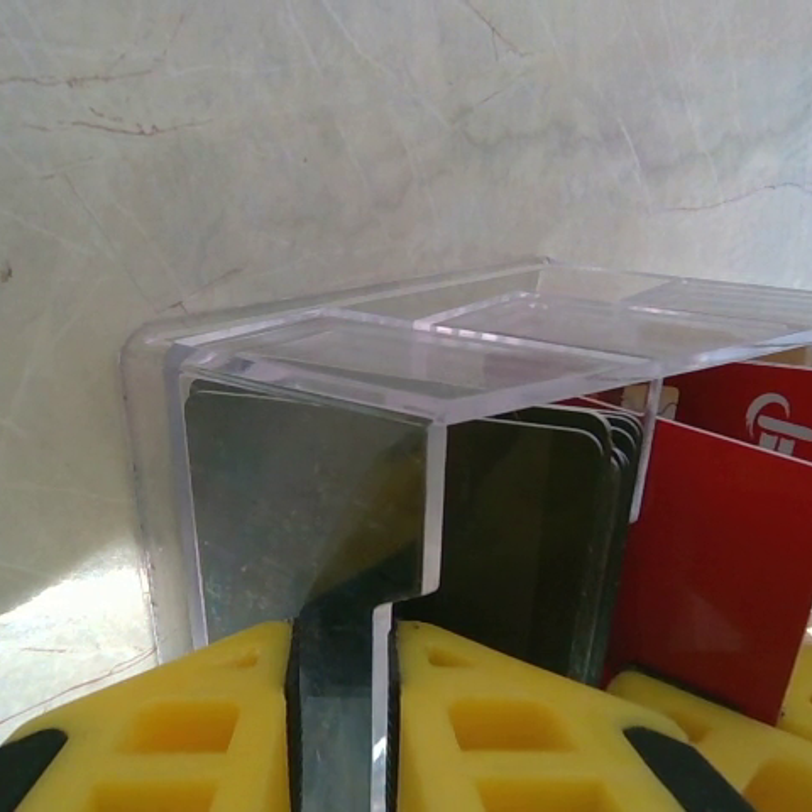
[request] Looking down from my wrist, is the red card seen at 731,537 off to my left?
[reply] no
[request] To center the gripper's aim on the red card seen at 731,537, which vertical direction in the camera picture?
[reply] up
